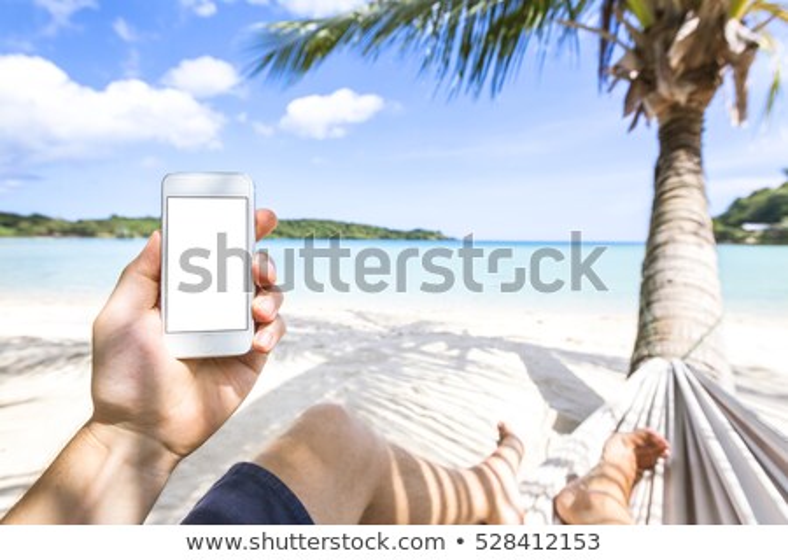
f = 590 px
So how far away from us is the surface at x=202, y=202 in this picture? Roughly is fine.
About 40 cm.
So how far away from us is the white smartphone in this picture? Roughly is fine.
About 40 cm.
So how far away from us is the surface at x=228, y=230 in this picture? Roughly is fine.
About 40 cm.
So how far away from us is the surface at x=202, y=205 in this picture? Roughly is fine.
About 40 cm.
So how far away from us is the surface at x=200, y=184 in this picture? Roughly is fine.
About 41 cm.
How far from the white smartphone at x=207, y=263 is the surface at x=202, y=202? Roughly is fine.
Looks like 4 cm.
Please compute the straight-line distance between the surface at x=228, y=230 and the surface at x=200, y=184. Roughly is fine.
Straight line: 4 cm.
